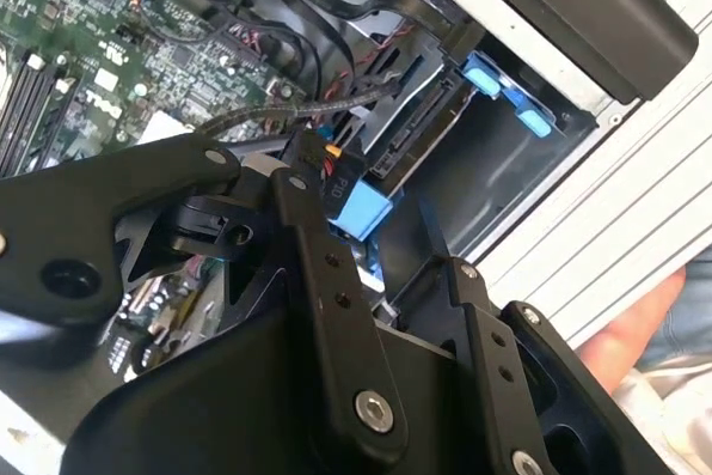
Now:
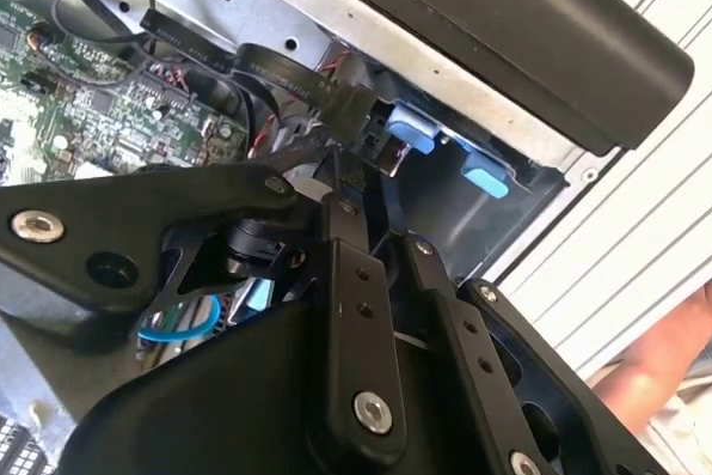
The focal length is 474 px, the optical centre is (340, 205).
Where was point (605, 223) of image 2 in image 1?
[603, 203]
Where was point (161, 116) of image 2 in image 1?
[233, 73]
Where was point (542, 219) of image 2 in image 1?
[575, 155]
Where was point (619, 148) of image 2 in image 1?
[639, 99]
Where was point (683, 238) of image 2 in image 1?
[669, 223]
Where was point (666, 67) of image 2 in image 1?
[678, 38]
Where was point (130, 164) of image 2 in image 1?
[198, 115]
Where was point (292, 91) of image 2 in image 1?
[421, 24]
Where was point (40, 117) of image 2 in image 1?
[123, 67]
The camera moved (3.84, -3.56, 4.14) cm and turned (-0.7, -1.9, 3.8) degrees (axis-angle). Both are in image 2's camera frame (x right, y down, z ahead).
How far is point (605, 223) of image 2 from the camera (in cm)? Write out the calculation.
Same point in image 1: (603, 203)
Lens distortion: small
Without the rotation = (603, 203) rotated by (0.7, 1.9, -3.8) degrees = (623, 179)
Parallax in y = 179 - 223 = -44 px
Pixels from centre = 179 - 205 = -26 px
Depth = (focal length * move down - pixels from centre * move ahead) / parallax = (474 * (-3.56) - (-26) * 4.14) / (-44) = (-1687.44 - (-107.64)) / (-44) = -1579.8 / (-44) = 35.9 cm
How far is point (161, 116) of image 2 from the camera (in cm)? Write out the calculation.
Same point in image 1: (233, 73)
Lens distortion: small
Without the rotation = (233, 73) rotated by (0.7, 1.9, -3.8) degrees = (240, 75)
Parallax in x = 240 - 161 = 79 px
Pixels from centre = 240 - 340 = -100 px
Depth = (focal length * move right - pixels from centre * move ahead) / parallax = (474 * 3.84 - (-100) * 4.14) / 79 = (1820.16 - (-414)) / 79 = 2234.16 / 79 = 28.3 cm
